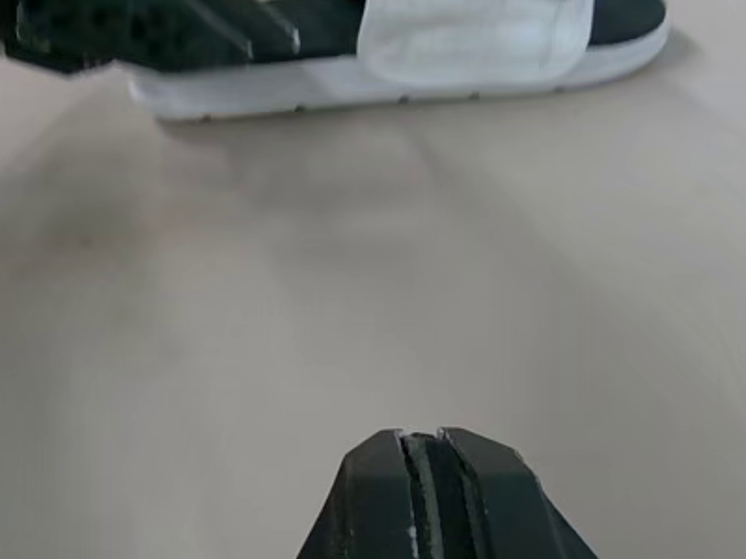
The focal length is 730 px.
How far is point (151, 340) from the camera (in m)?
0.258
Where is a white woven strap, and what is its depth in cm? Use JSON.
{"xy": [465, 8], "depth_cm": 31.6}
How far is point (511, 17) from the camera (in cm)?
32.2
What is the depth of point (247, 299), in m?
0.267
